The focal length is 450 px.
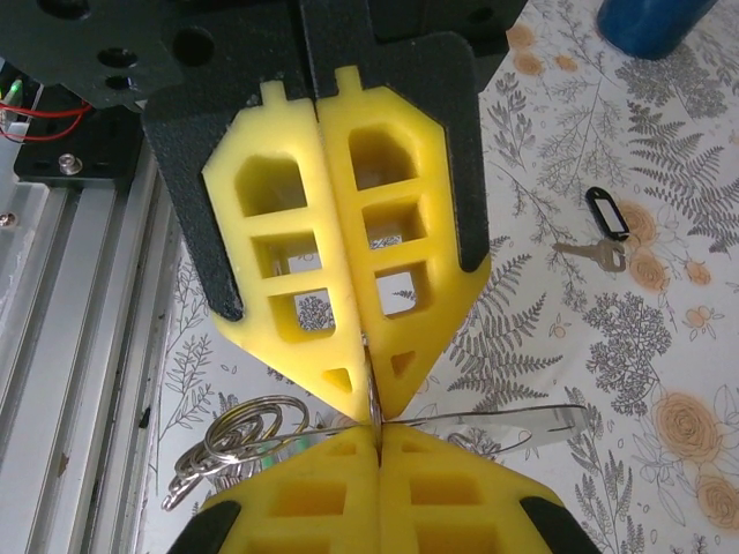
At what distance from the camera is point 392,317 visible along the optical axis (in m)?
0.083

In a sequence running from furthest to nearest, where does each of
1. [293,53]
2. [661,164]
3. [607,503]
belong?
[661,164] → [607,503] → [293,53]

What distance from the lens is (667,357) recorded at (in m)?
0.290

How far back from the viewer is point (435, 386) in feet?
0.864

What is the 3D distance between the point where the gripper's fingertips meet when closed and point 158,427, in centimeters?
18.8

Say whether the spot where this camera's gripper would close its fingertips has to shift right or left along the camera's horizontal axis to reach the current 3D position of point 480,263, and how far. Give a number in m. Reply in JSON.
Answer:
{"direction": "right", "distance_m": 0.018}

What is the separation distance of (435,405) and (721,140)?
1.177 feet

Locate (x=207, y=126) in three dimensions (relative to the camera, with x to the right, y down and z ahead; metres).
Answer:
(-0.026, -0.023, 0.069)

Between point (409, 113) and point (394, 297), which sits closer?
point (409, 113)

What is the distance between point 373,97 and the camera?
71mm

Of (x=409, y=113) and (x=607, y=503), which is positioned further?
(x=607, y=503)

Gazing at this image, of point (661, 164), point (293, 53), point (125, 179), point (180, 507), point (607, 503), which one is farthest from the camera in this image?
point (661, 164)

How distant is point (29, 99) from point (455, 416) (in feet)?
1.179

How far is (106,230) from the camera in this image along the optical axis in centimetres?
28.4

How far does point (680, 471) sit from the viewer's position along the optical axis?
10.14 inches

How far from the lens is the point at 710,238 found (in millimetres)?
340

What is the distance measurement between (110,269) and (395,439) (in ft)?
0.833

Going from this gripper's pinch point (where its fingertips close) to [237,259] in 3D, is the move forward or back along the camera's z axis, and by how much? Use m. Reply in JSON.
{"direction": "back", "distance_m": 0.018}

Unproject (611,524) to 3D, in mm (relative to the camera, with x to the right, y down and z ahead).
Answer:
(129, 134, 240)

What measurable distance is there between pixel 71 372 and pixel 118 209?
0.108m

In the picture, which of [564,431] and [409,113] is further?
[564,431]

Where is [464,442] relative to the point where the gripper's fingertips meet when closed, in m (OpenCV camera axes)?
(0.050, 0.057, 0.158)

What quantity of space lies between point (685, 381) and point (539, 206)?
0.490 feet

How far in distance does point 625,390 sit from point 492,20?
0.832 ft

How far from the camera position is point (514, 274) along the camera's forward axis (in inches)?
11.98

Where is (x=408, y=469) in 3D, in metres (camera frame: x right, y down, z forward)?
(0.006, 0.031, 0.072)

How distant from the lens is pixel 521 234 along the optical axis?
12.60 inches
